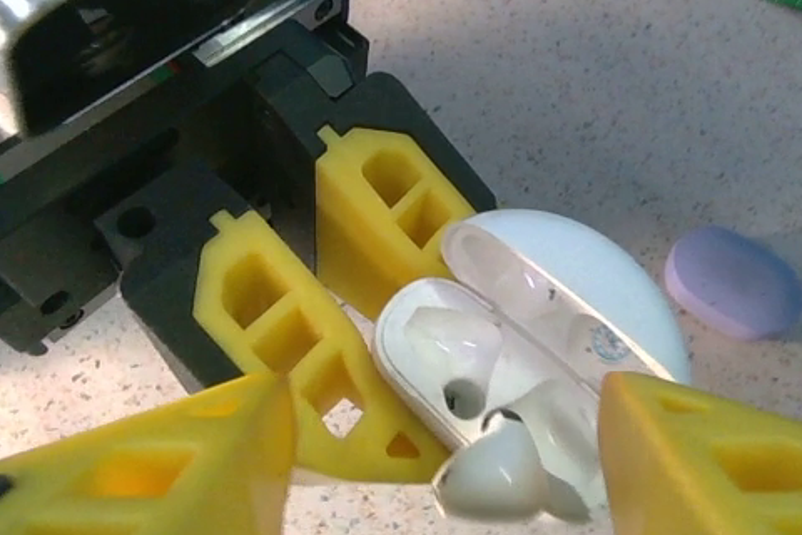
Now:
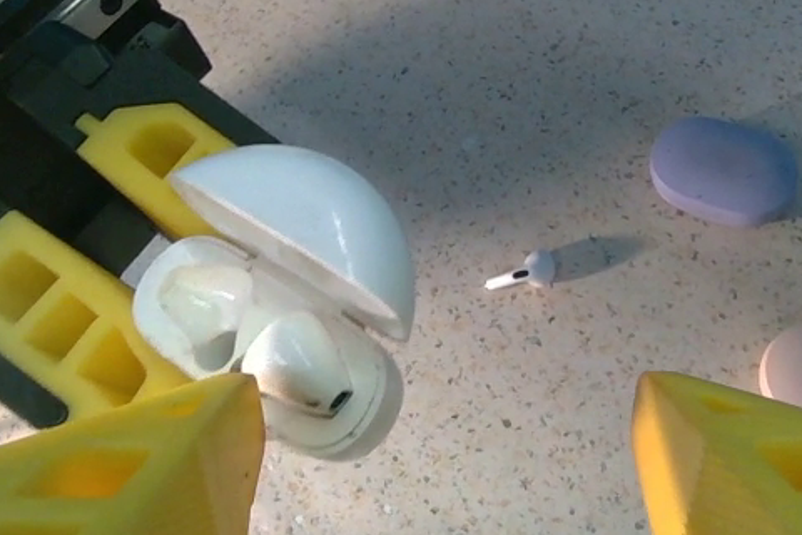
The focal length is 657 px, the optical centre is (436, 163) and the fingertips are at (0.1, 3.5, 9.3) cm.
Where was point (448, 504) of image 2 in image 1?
out of view
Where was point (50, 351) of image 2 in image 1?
[270, 364]
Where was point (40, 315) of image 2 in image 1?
[270, 325]
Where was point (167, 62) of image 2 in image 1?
[403, 92]
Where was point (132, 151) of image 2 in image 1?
[366, 174]
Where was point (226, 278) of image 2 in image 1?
[473, 327]
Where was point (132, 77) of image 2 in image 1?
[373, 100]
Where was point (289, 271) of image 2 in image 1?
[529, 333]
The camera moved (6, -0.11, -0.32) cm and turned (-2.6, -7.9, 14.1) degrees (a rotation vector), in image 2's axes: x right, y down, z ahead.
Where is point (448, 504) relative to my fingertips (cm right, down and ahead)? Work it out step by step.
In image 1: out of view, so can't triangulate
Estimated depth ≈ 27.1 cm
Right of the camera = (x − centre x) × depth ÷ focal length = (448 − 436) × 27.1 ÷ 657 = 0.5 cm
Down from the camera = (y − centre y) × depth ÷ focal length = (504 − 163) × 27.1 ÷ 657 = 14.1 cm
Offset = (right, down, depth) − fingertips = (0.5, 14.1, 27.1) − (0.1, 3.5, 9.3) = (0.4, 10.6, 17.8) cm
If I closed now, would that point be between the fingertips? no
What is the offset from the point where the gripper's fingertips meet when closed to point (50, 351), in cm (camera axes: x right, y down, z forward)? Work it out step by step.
In image 1: (270, 364)
Lens distortion: small
Corrected for the turn = (270, 364) rotated by (2.6, 7.9, -14.1) degrees = (412, 351)
Disparity in x = 412 − 50 = 362 px
Pixels from centre = 412 − 436 = -24 px
Depth = (focal length × move right − pixels from centre × move ahead) ÷ disparity = (657 × 6 − (-24) × (-0.32)) ÷ 362 = (3942 − 7.68) ÷ 362 = 3934.32 ÷ 362 = 10.9 cm
Right of the camera = (x − centre x) × depth ÷ focal length = (50 − 436) × 10.9 ÷ 657 = -6.4 cm
Down from the camera = (y − centre y) × depth ÷ focal length = (351 − 163) × 10.9 ÷ 657 = 3.1 cm
Offset = (right, down, depth) − fingertips = (-6.4, 3.1, 10.9) − (0.1, 3.5, 9.3) = (-6.5, -0.4, 1.6) cm
If I closed now, would that point be between the fingertips? no
